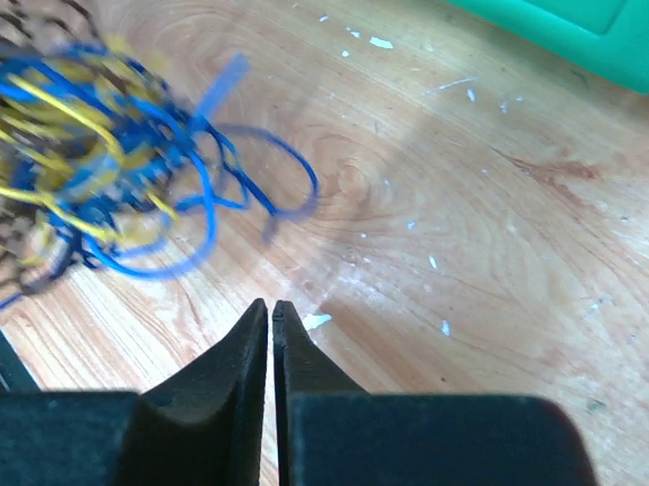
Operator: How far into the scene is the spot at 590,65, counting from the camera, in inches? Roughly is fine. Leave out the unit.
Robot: 5
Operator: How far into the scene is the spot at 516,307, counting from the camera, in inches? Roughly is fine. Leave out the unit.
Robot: 6
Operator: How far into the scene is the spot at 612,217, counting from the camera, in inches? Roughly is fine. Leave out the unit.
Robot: 5
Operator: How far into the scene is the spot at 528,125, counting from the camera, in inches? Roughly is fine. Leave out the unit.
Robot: 6
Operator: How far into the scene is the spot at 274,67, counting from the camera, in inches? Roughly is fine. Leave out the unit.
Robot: 7
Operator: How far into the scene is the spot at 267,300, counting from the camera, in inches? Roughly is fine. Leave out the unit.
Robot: 7
